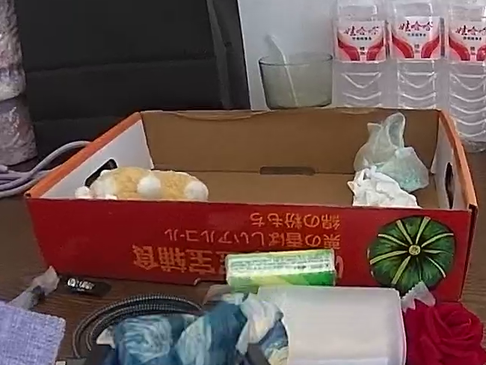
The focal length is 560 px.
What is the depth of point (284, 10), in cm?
62.5
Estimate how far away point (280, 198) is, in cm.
52.9
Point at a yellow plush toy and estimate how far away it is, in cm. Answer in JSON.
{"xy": [127, 182], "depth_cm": 41.0}
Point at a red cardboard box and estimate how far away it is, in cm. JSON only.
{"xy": [277, 171], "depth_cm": 57.9}
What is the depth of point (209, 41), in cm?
55.9
